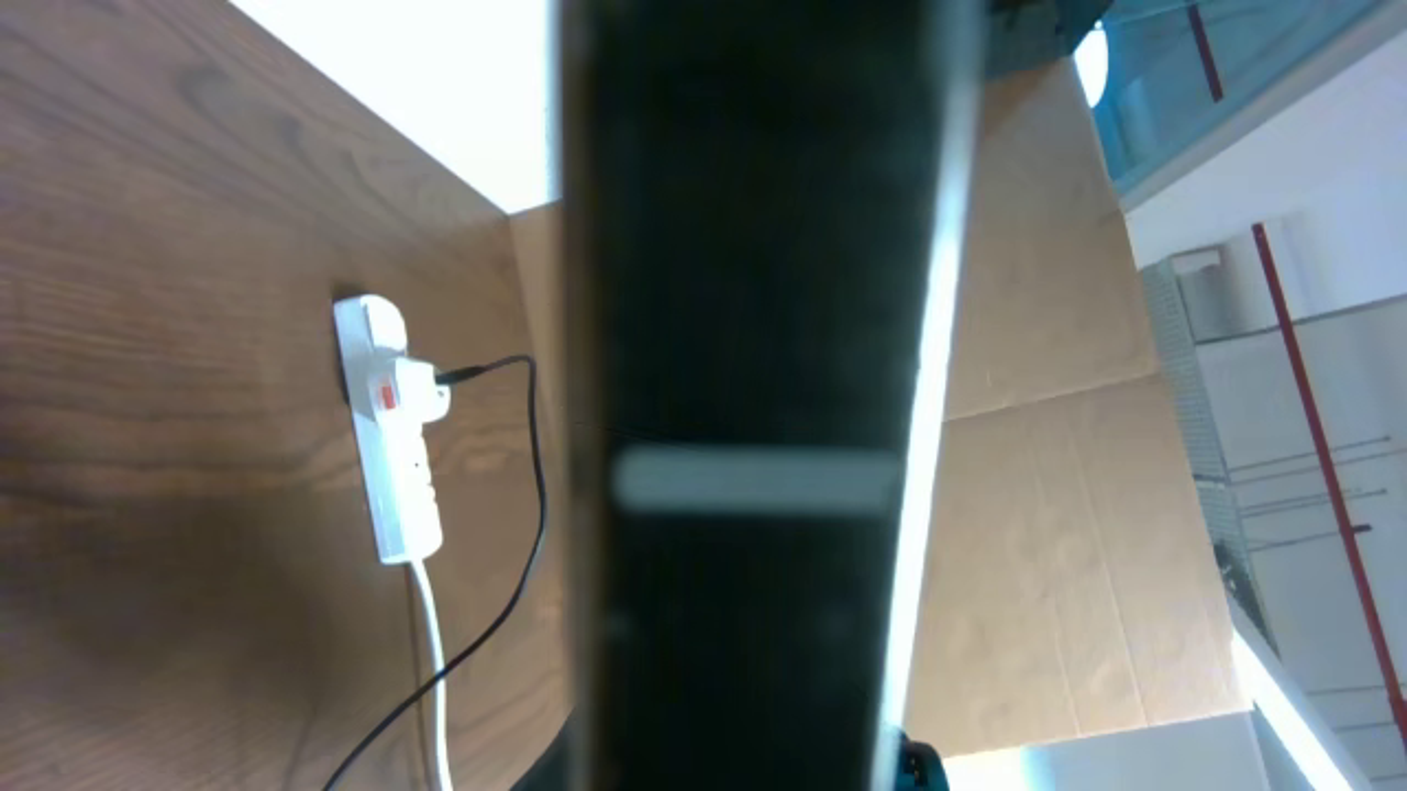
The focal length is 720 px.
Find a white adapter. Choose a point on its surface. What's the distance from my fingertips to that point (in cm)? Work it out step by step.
Where the fingertips would meet: pixel (700, 647), depth ≈ 9.5 cm
White adapter: pixel (399, 398), depth ≈ 52.1 cm
Ahead = object depth − fingertip depth = 52.1 − 9.5 = 42.6 cm
Right of the fingertips ≈ -22.5 cm
Down from the fingertips ≈ -3.1 cm
Straight-line distance = √(ahead² + right² + down²) = √(42.6² + (-22.5)² + (-3.1)²) = 48.3 cm
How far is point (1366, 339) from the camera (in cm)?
248.7
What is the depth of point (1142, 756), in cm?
285.9
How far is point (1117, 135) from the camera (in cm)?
293.0
